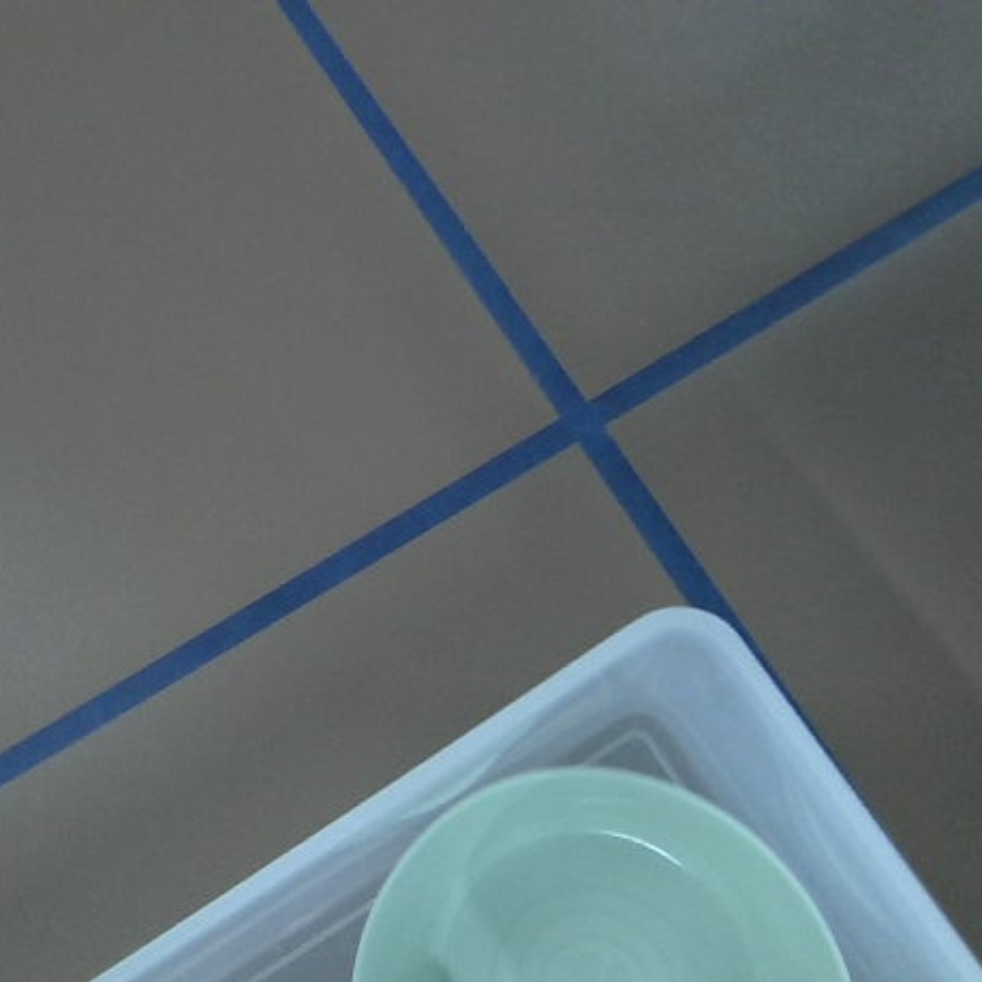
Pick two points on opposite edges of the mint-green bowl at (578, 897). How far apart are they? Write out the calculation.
Real span ≈ 11.5 cm
Opposite edges: (379, 897), (807, 897)
Span in pixels = 807 - 379 = 428 px
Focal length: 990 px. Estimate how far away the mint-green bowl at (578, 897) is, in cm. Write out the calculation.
Distance = focal length × real span / span in pixels = 990 × 11.5 / 428 = 26.6 cm
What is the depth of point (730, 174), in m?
0.339
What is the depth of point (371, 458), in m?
0.334
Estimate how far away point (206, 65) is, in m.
0.392
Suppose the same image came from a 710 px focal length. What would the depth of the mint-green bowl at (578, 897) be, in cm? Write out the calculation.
Distance = focal length × real span / span in pixels = 710 × 11.5 / 428 = 19.1 cm
